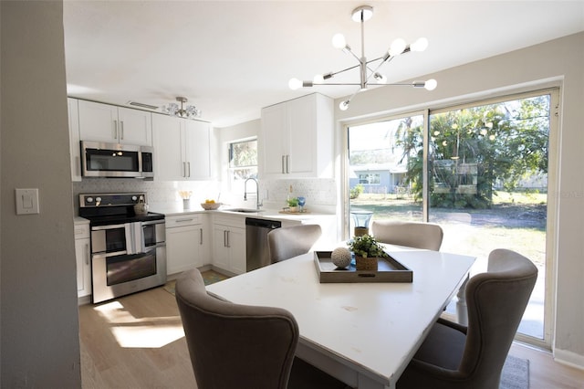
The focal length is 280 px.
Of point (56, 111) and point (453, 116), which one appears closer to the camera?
point (56, 111)

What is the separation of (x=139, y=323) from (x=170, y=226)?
1.27 meters

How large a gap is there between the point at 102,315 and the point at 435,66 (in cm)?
379

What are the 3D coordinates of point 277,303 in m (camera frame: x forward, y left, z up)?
(1.12, 0.06, -0.43)

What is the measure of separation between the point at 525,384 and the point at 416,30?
235cm

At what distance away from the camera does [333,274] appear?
1.34 m

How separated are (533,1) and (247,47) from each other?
173 centimetres

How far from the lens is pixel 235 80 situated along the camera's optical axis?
8.87ft

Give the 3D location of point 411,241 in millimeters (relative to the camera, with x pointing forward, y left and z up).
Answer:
(2148, -911, -360)

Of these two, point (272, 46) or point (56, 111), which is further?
point (272, 46)

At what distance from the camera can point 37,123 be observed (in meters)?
1.26

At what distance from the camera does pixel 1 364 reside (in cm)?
120

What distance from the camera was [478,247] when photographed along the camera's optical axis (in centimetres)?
250

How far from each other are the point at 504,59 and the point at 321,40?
1.46 m

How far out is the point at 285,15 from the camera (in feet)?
5.50

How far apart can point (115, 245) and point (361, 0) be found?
3.15 m

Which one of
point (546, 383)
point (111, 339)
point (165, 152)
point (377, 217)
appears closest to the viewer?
point (546, 383)

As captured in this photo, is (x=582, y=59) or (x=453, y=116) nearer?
(x=582, y=59)

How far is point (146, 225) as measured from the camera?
3.24 metres

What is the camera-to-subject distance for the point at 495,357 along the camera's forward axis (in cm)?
98

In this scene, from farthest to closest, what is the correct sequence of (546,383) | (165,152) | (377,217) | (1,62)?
(165,152), (377,217), (546,383), (1,62)

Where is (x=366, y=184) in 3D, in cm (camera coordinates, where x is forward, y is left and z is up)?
(321, -85, 11)

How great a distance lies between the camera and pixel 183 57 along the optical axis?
2.21 metres
